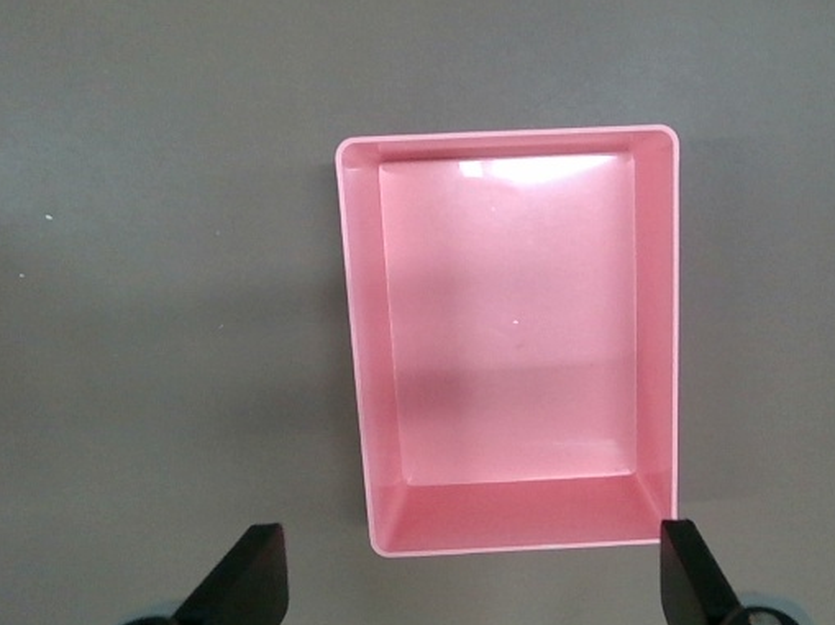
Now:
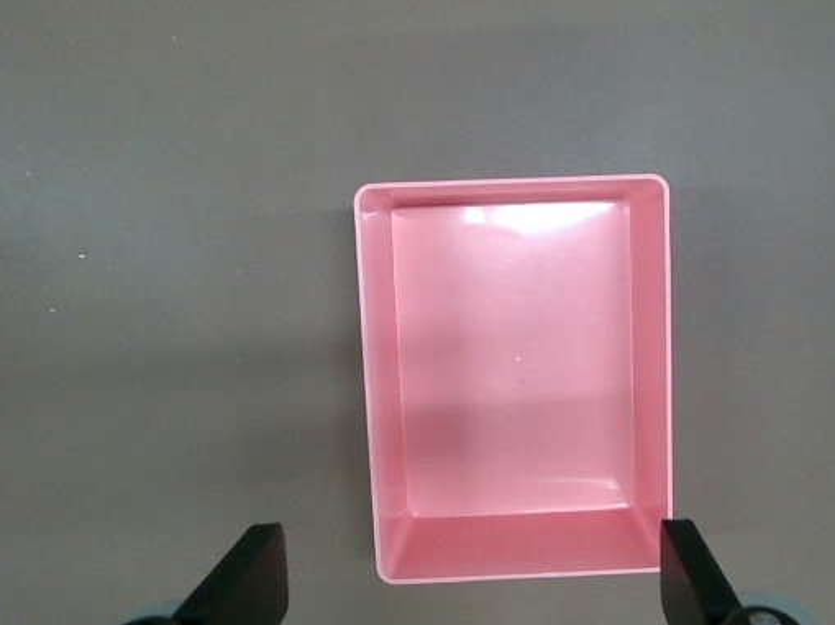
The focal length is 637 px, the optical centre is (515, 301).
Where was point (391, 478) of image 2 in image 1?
[383, 447]
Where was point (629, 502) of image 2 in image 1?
[631, 469]
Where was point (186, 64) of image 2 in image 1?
[150, 4]
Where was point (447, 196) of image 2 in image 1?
[437, 149]
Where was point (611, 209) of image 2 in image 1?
[614, 162]
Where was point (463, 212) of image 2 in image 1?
[455, 166]
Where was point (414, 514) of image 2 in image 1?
[408, 482]
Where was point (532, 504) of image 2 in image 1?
[531, 471]
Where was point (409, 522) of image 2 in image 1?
[403, 491]
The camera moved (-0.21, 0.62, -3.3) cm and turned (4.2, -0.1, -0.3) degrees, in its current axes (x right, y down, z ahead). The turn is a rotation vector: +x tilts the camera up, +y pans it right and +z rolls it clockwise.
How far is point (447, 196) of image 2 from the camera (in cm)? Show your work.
Same point in image 1: (437, 149)
Lens distortion: small
With the camera's turn undone = (437, 149) rotated by (-4.2, 0.1, 0.3) degrees = (440, 197)
Disparity in x = 440 - 447 = -7 px, too small to triangulate
Estimated depth ≈ 53.3 cm
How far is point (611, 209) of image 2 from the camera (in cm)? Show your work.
Same point in image 1: (614, 162)
Lens distortion: small
With the camera's turn undone = (614, 162) rotated by (-4.2, 0.1, 0.3) degrees = (614, 211)
Disparity in x = 614 - 611 = 3 px, too small to triangulate
Estimated depth ≈ 58.1 cm
